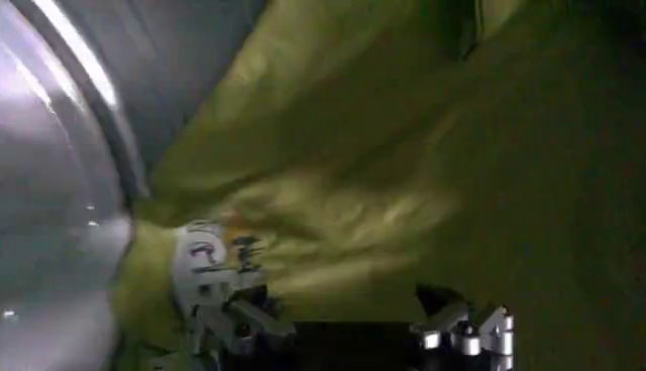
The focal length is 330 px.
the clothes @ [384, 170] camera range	10.9 inches.
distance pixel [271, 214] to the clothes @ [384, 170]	3.9 inches.
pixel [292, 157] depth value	10.4 inches.
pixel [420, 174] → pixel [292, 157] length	4.2 inches.
